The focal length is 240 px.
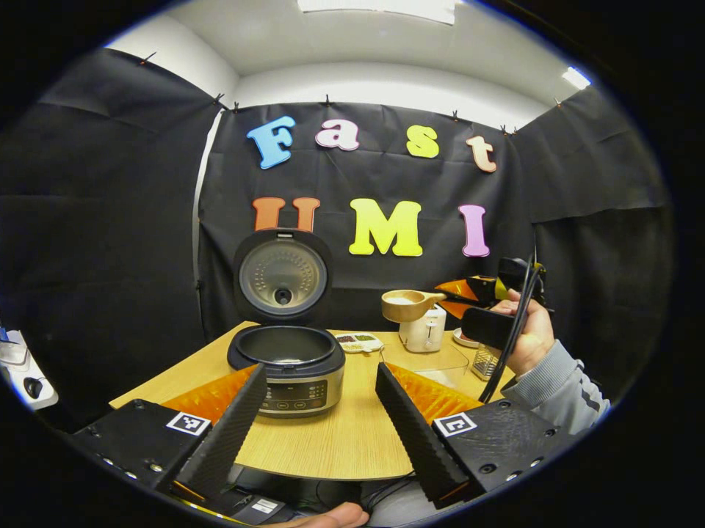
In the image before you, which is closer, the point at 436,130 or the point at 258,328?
the point at 258,328

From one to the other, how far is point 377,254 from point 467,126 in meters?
1.17

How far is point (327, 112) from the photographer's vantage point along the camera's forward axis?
1.07 meters

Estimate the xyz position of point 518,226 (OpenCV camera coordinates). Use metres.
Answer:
(0.985, -0.248, 1.120)

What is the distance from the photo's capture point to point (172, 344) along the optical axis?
803 mm

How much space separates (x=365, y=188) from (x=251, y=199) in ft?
1.87

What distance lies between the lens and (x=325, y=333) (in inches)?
19.54

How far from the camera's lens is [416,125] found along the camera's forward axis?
1.12 meters

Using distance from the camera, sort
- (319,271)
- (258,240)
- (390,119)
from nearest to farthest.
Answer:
(258,240)
(319,271)
(390,119)

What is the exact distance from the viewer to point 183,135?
781 millimetres

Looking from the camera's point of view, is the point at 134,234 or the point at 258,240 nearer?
the point at 258,240

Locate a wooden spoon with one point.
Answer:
(403, 305)

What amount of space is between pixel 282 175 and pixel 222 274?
637 mm

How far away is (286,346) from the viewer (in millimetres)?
481

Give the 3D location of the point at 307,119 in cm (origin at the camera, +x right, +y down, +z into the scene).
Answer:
(-23.0, -92.6, 106.4)

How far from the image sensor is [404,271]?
3.621 feet

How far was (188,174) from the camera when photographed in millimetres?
876

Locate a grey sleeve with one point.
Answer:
(560, 388)

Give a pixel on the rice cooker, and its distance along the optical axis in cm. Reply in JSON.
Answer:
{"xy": [294, 367], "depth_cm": 34.6}

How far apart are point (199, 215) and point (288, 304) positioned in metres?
0.86
